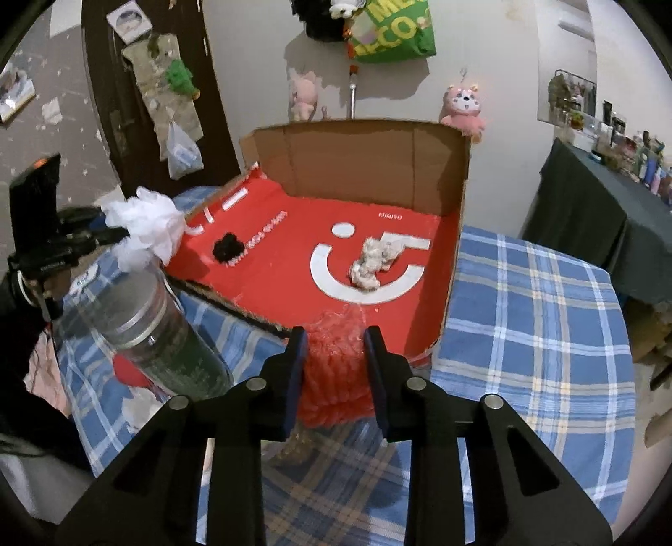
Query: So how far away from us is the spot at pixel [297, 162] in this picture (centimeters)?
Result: About 41.0 cm
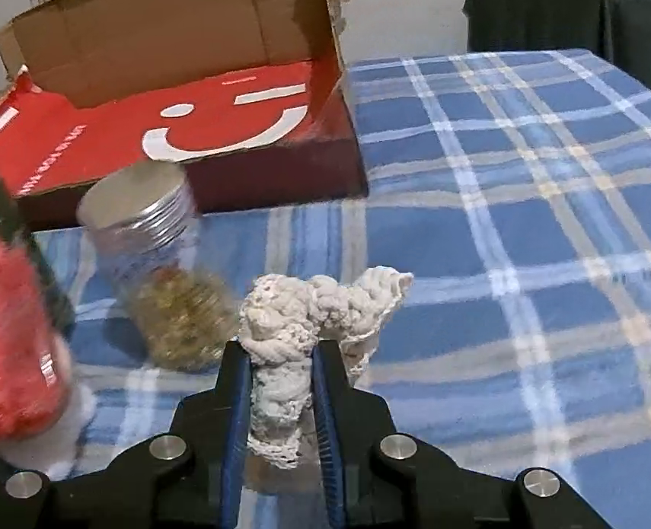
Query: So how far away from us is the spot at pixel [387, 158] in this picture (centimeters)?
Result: About 28.6 cm
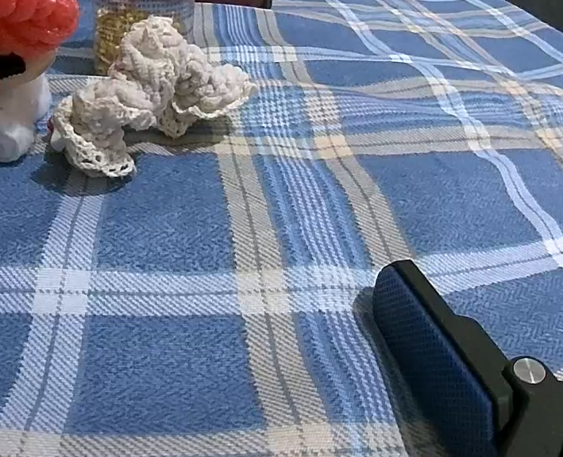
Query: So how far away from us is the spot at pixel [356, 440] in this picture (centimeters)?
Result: About 8.7 cm
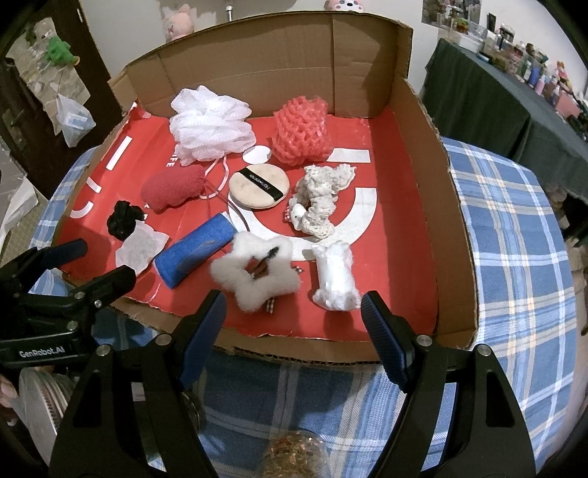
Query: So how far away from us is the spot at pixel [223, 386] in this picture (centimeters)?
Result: About 12.9 cm
